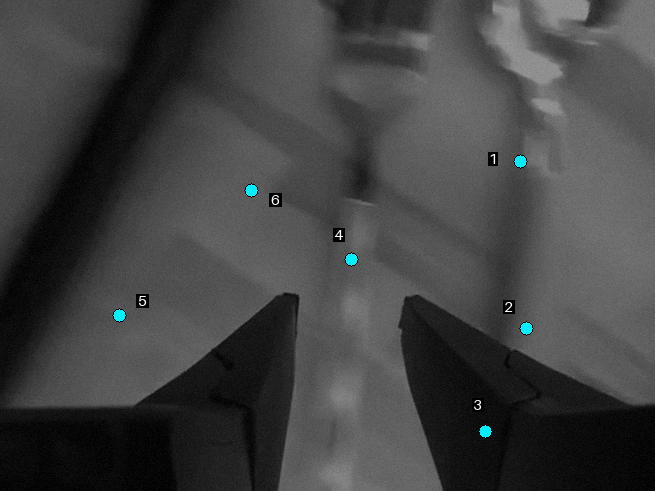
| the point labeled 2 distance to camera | 17.3 centimetres. |
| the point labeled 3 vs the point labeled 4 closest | The point labeled 3. |
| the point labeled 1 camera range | 16.4 centimetres. |
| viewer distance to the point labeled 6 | 15.4 centimetres. |
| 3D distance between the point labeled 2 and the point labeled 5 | 15.5 centimetres. |
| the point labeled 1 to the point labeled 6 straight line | 9.8 centimetres. |
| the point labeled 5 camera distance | 16.5 centimetres. |
